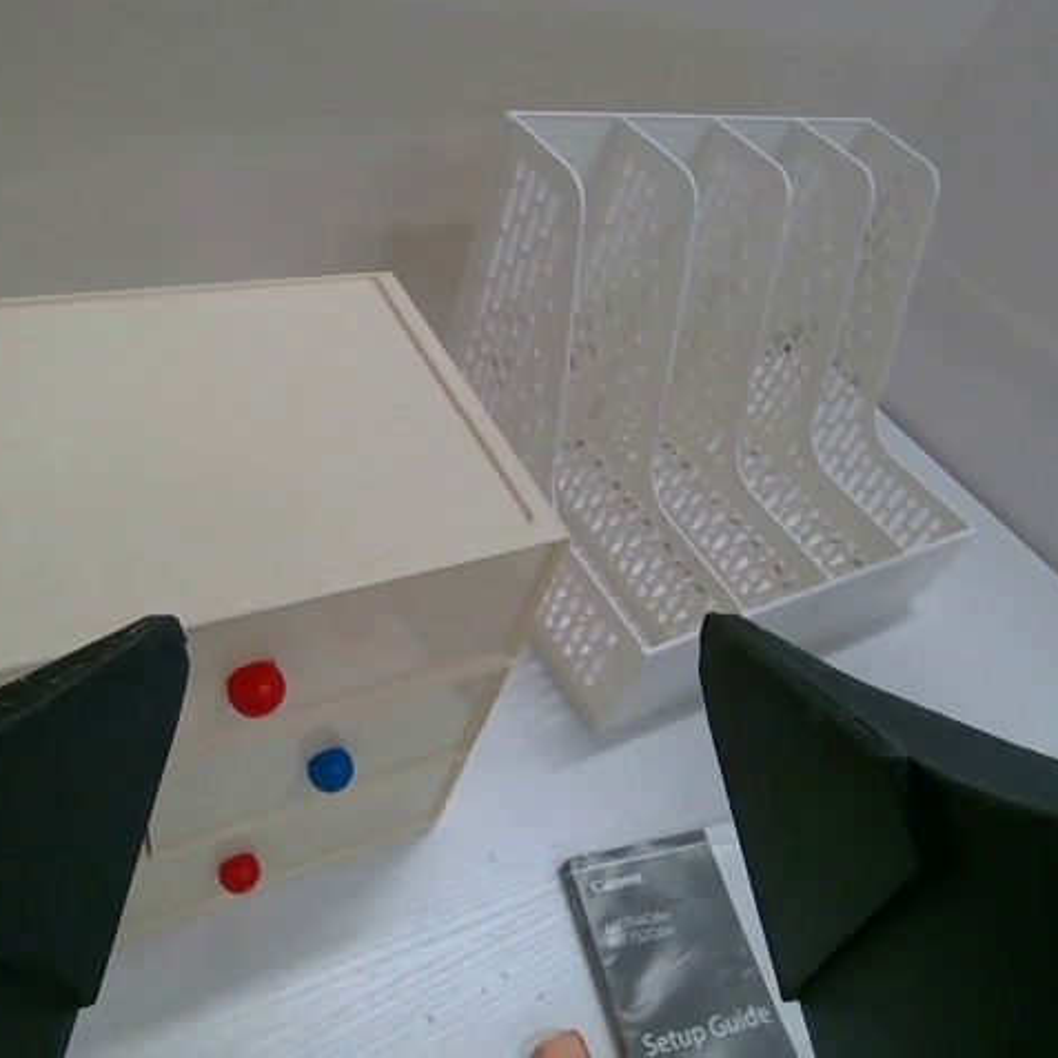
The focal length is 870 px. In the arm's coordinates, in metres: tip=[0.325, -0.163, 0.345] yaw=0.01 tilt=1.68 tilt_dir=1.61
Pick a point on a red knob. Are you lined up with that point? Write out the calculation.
Red knob: pixel (253, 686)
Going straight down, the gripper lands at: (360, 876)
Error right in the picture ≈ -0.037 m
Error up in the picture ≈ 0.072 m
Picture right, in the arm's axes = (cos(yaw), sin(yaw)) = (cos(0.01), sin(0.01)) = (1.000, 0.010)
Picture up, in the arm's axes = (-sin(yaw), cos(yaw)) = (-0.010, 1.000)
Move = error right * picture right + error up * picture up = -0.037 * (1.000, 0.010) + 0.072 * (-0.010, 1.000) = (-0.038, 0.072) m
Goal = tip + move = (0.325, -0.163) + (-0.038, 0.072) = (0.287, -0.091) m
Distance to move = sqrt((-0.038)^2 + 0.072^2) = 0.081 m
Lined up (within 0.02 m)? 0.081 >= 0.02, so no
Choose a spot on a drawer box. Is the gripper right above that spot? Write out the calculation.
Drawer box: pixel (391, 808)
Going straight down, the gripper lands at: (360, 876)
Error right in the picture ≈ 0.030 m
Error up in the picture ≈ 0.119 m
Picture right, in the arm's axes = (cos(yaw), sin(yaw)) = (cos(0.01), sin(0.01)) = (1.000, 0.010)
Picture up, in the arm's axes = (-sin(yaw), cos(yaw)) = (-0.010, 1.000)
Move = error right * picture right + error up * picture up = 0.030 * (1.000, 0.010) + 0.119 * (-0.010, 1.000) = (0.029, 0.119) m
Goal = tip + move = (0.325, -0.163) + (0.029, 0.119) = (0.354, -0.044) m
Distance to move = sqrt(0.029^2 + 0.119^2) = 0.122 m
Lined up (within 0.02 m)? 0.122 >= 0.02, so no
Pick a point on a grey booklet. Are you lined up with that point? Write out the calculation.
Grey booklet: pixel (668, 948)
Going straight down, the gripper lands at: (360, 876)
Error right in the picture ≈ 0.189 m
Error up in the picture ≈ 0.080 m (as if seen from straight overhead; perspective puts the point's pixel below the landing spot)
Picture right, in the arm's axes = (cos(yaw), sin(yaw)) = (cos(0.01), sin(0.01)) = (1.000, 0.010)
Picture up, in the arm's axes = (-sin(yaw), cos(yaw)) = (-0.010, 1.000)
Move = error right * picture right + error up * picture up = 0.189 * (1.000, 0.010) + 0.080 * (-0.010, 1.000) = (0.188, 0.082) m
Goal = tip + move = (0.325, -0.163) + (0.188, 0.082) = (0.513, -0.081) m
Distance to move = sqrt(0.188^2 + 0.082^2) = 0.205 m
Lined up (within 0.02 m)? 0.205 >= 0.02, so no
